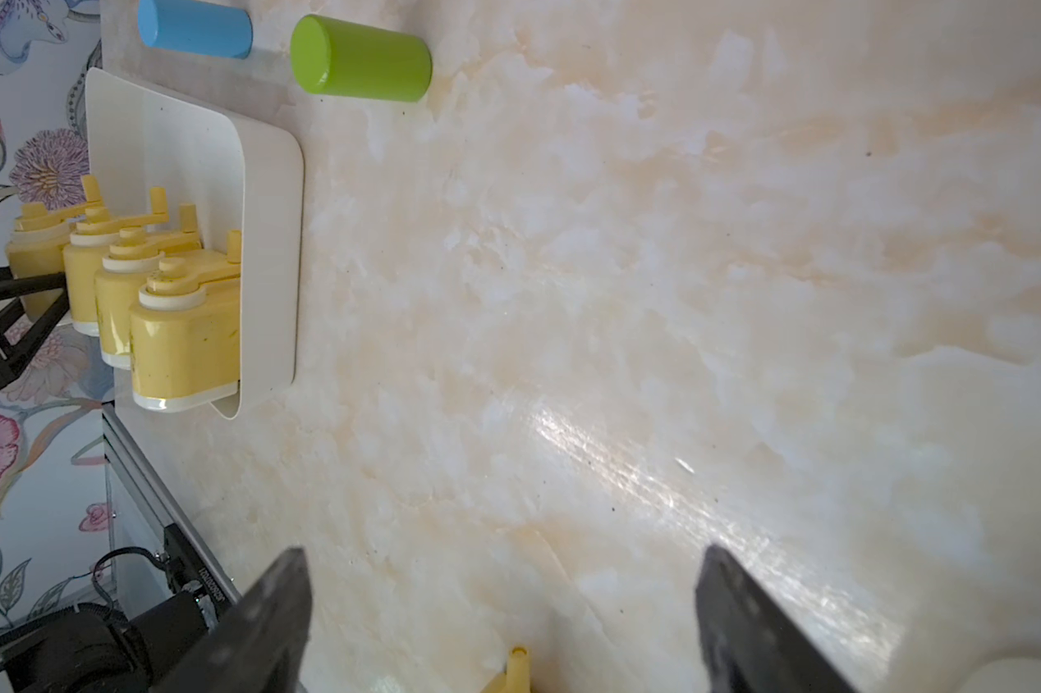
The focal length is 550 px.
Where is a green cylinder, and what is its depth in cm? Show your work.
Location: (348, 60)
Endpoints: (289, 49), (430, 78)
Apparent size = √((430 − 289)² + (78 − 49)²) = 144 px
Actual size ≈ 6.2 cm
Depth = focal length × actual size ÷ apparent size = 550 × 6.2 ÷ 144 = 23.7 cm
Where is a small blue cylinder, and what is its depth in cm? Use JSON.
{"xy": [184, 25], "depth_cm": 32.7}
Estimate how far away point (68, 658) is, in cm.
45.0
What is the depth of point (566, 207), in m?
0.23
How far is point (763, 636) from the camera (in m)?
0.08
